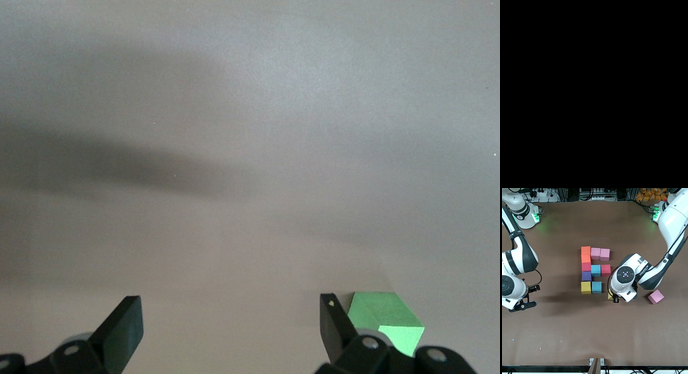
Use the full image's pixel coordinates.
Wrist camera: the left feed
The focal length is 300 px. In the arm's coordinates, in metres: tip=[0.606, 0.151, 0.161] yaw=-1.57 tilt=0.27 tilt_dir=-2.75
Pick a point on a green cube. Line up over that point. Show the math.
Green cube: pixel (385, 318)
Spot straight below the gripper: (222, 189)
Gap right in the image ≈ 0.185 m
Gap up in the image ≈ -0.159 m
Image right, in the arm's axes = (cos(yaw), sin(yaw)) = (cos(-1.57), sin(-1.57)) = (0.001, -1.000)
Image up, in the arm's axes = (-sin(yaw), cos(yaw)) = (1.000, 0.001)
Move = gap right * image right + gap up * image up = 0.185 * (0.001, -1.000) + (-0.159) * (1.000, 0.001) = (-0.159, -0.185) m
New position = tip + move = (0.606, 0.151) + (-0.159, -0.185) = (0.447, -0.034) m
Length of the move = sqrt((-0.159)^2 + (-0.185)^2) = 0.244 m
Lined up already (within 0.02 m)? 0.244 >= 0.02, so no
